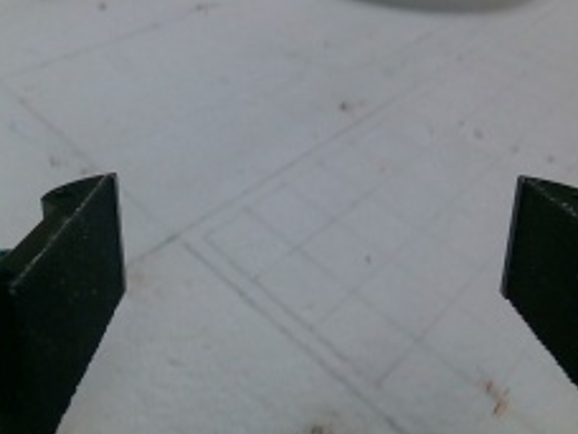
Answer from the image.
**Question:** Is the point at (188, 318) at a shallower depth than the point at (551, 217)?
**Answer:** no

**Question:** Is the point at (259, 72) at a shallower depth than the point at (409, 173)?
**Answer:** no

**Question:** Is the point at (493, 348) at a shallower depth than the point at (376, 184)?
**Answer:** yes

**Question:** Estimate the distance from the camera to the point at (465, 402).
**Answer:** 15.2 cm

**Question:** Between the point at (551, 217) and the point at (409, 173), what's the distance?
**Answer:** 12.4 cm

